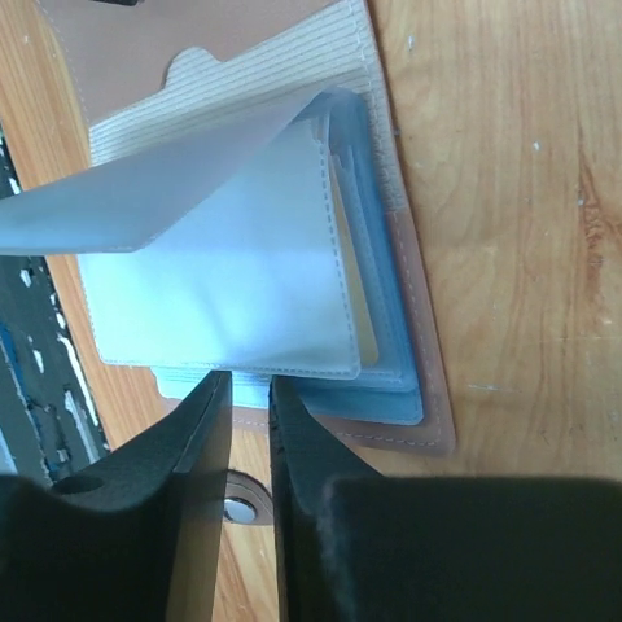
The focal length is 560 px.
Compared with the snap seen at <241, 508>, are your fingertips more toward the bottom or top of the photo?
Top
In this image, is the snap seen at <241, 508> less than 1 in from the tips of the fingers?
No
